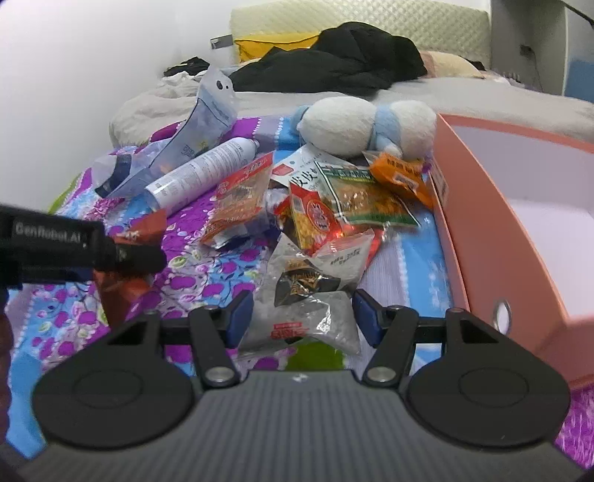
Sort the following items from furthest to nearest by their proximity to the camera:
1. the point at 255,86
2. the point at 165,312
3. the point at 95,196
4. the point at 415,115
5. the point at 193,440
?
the point at 255,86
the point at 95,196
the point at 415,115
the point at 165,312
the point at 193,440

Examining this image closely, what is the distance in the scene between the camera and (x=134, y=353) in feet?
0.188

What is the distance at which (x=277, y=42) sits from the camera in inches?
56.32

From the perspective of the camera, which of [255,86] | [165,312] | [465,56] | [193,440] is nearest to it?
[193,440]

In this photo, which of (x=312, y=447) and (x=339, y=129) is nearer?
(x=312, y=447)

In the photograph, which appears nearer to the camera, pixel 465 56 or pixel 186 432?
pixel 186 432

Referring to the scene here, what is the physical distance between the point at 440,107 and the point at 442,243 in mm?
388

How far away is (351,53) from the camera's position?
73.5cm

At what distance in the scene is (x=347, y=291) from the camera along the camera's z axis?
13.7 centimetres

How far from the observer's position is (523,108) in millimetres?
505

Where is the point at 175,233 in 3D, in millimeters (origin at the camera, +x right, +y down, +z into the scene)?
(-166, 4, 339)

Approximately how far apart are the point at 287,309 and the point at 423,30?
1.982m

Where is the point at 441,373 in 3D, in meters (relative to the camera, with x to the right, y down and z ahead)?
(0.033, 0.034, 0.052)

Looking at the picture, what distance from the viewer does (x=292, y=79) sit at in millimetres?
673

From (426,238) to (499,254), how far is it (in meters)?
0.149

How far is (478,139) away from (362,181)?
0.175 m

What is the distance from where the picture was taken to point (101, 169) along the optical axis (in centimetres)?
35.9

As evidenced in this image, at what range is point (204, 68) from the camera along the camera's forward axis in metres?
1.652

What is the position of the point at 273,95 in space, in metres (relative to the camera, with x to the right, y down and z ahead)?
(-0.073, -0.357, 0.669)

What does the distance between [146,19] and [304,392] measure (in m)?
2.057

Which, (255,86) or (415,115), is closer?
(415,115)

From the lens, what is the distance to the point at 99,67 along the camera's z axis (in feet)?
3.070

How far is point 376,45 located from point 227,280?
0.840 meters
